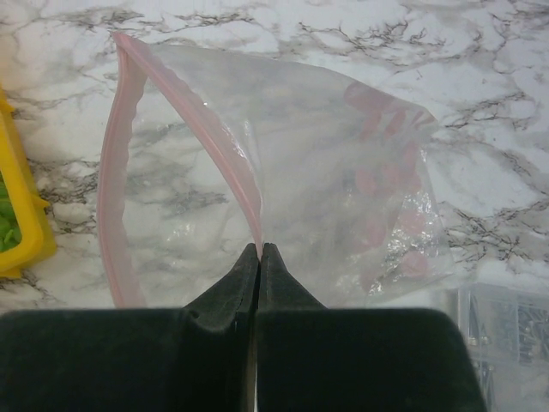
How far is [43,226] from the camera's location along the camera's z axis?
32.9 cm

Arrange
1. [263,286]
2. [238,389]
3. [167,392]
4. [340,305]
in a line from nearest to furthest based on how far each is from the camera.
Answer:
[167,392] → [238,389] → [263,286] → [340,305]

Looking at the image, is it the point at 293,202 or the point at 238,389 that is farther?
the point at 293,202

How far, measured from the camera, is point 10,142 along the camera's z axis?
12.41 inches

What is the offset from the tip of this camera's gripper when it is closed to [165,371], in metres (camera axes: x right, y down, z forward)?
(-0.006, -0.002, -0.114)

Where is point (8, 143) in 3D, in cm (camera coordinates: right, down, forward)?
(-25.0, -6.0, 31.0)

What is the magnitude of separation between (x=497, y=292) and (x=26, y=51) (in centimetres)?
61.2

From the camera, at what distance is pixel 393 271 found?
360 millimetres

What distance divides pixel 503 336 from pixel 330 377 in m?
0.403

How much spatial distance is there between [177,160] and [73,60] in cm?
19.1

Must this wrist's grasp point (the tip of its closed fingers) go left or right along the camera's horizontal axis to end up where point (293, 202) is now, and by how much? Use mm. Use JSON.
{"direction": "right", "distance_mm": 25}

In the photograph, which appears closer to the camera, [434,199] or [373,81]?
[434,199]

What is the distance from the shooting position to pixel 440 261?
0.364 m

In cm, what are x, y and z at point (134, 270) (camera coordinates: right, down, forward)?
(-14.5, 6.4, 34.1)

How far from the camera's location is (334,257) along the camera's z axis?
365 mm

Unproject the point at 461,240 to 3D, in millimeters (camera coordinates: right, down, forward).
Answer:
(205, 37, 372)

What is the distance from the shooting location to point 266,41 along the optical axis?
434 millimetres

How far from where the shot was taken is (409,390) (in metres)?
0.029

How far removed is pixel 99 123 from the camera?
386 mm

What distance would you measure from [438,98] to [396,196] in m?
0.149

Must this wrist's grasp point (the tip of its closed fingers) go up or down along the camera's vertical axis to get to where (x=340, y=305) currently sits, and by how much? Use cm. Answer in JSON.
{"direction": "down", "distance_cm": 8.2}

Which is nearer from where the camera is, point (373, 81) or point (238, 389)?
point (238, 389)

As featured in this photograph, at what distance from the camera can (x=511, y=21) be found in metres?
0.470

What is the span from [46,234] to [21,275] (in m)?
0.049

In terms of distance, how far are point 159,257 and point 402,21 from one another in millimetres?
438

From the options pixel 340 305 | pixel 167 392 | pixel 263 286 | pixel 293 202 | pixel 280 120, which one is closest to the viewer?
pixel 167 392

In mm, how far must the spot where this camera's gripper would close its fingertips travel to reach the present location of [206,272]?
212
